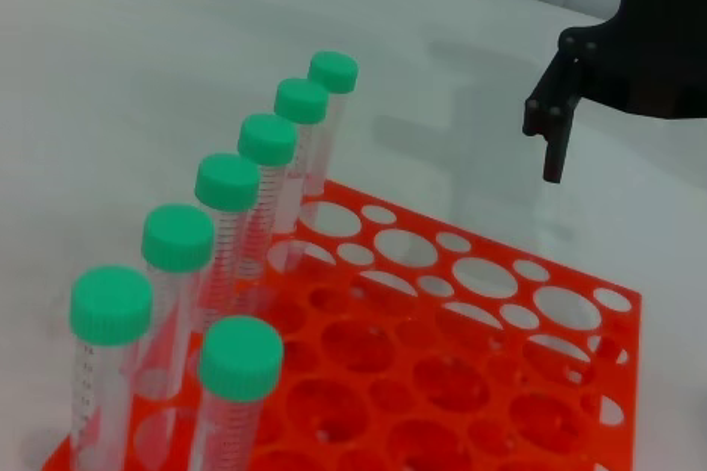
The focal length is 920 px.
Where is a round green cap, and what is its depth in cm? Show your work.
Pixel: (239, 367)
Opposite edges: (241, 317), (241, 402)
Apparent size = 402 - 317 = 85 px
Real size: about 2.2 cm
Depth = focal length * real size / apparent size = 920 * 2.2 / 85 = 23.8 cm
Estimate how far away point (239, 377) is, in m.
0.230
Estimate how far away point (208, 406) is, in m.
0.240
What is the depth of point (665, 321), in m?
0.501
